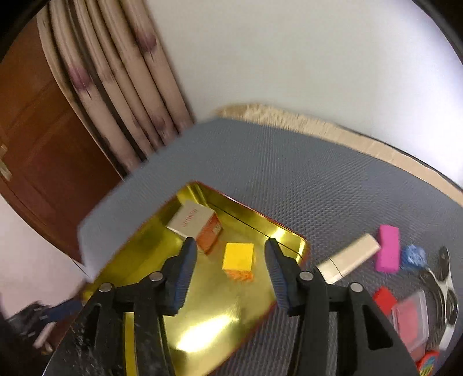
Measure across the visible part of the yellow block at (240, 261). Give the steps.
Actual size ≈ 3.2 cm
Edge pixels: (222, 261), (253, 262)
Size in pixels = √((253 − 222)² + (262 − 261)²) = 31 px
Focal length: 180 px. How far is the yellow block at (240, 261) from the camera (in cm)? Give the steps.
Depth = focal length × actual size / size in pixels = 180 × 3.2 / 31 = 18.6 cm
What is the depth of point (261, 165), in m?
0.322
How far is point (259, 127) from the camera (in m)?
0.407
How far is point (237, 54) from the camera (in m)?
0.363
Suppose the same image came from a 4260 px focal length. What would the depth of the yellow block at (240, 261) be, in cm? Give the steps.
Depth = focal length × actual size / size in pixels = 4260 × 3.2 / 31 = 439.7 cm
